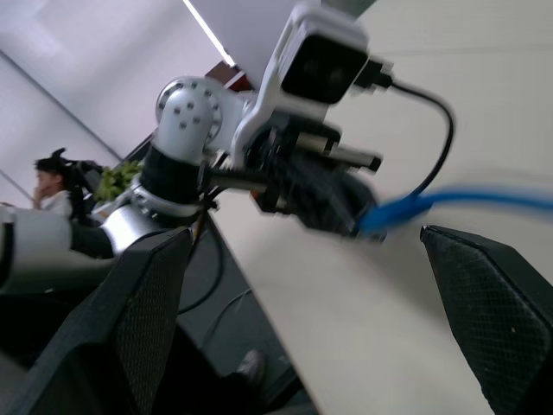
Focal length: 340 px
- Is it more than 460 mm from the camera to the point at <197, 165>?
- no
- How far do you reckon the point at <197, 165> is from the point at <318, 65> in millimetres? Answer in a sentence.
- It's about 146 mm.
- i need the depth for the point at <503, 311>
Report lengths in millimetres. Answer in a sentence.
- The camera is 66 mm from the point at <503, 311>.
